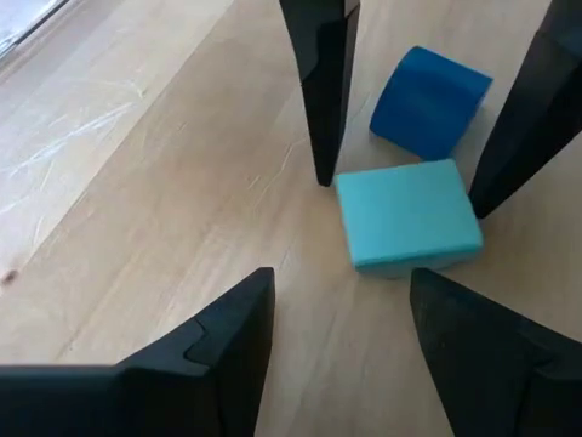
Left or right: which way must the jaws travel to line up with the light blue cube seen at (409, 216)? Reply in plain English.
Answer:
Right, no doubt.
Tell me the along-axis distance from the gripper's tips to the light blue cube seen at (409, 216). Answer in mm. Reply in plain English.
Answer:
I'd say 7 millimeters.
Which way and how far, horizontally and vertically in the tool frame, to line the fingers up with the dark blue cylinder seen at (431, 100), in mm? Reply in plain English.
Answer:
The gripper should go 30 millimeters to the right and 49 millimeters up.
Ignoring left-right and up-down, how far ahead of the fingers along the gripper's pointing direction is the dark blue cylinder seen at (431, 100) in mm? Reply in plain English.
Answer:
That'd be 34 millimeters.
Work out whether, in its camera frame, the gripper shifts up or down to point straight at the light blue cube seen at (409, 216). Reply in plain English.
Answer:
Up.
